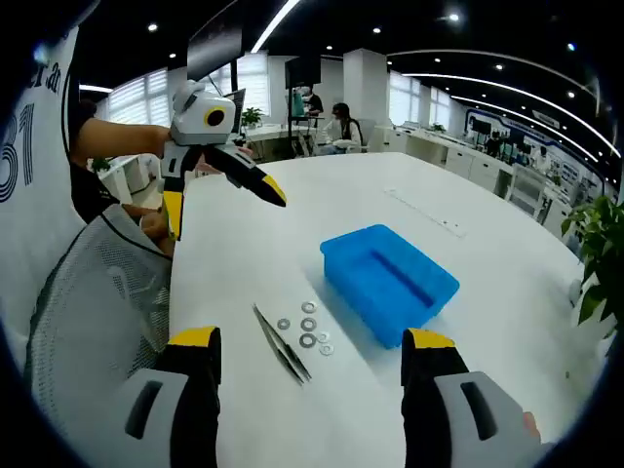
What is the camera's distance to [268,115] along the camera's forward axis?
380.3 centimetres

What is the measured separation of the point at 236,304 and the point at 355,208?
350 mm

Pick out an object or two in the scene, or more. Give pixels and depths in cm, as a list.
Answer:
- container (389,279): 29.4 cm

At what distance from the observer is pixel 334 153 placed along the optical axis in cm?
220.5

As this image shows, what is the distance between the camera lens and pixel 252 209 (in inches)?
19.23

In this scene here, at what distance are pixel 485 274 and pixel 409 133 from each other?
123.40 inches

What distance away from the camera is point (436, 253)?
1.133 feet

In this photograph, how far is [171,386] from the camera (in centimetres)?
5.0

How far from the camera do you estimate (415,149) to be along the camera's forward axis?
8.901ft

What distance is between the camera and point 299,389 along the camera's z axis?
0.555 ft

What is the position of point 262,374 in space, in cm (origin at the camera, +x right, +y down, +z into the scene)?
(-5.4, 14.4, 18.0)

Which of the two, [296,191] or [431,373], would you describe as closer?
[431,373]

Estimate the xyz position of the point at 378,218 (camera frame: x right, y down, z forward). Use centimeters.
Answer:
(14.7, -4.5, 44.8)

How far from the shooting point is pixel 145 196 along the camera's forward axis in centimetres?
261.5

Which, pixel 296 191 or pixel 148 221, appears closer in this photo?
pixel 296 191

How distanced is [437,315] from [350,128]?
235.6cm

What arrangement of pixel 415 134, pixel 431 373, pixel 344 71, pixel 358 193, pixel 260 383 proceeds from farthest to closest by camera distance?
pixel 344 71 → pixel 415 134 → pixel 358 193 → pixel 260 383 → pixel 431 373

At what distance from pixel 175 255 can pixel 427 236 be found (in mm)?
515
